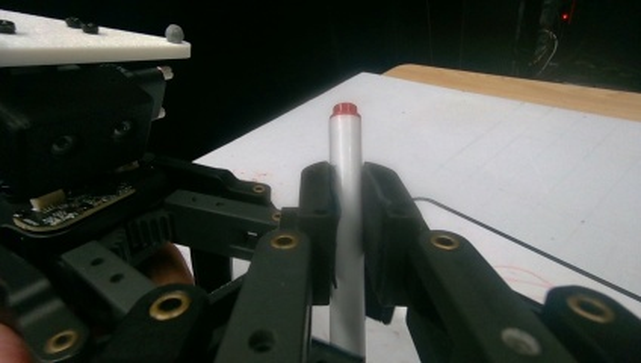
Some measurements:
From the lens, pixel (x=545, y=277) is about eight inches away.
From the lens, the marker at (x=345, y=142) is about four inches away.
Of pixel (x=300, y=139) and pixel (x=179, y=295), nearest the camera position is pixel (x=179, y=295).
From the viewpoint of this photo, pixel (x=95, y=96) is four inches away.
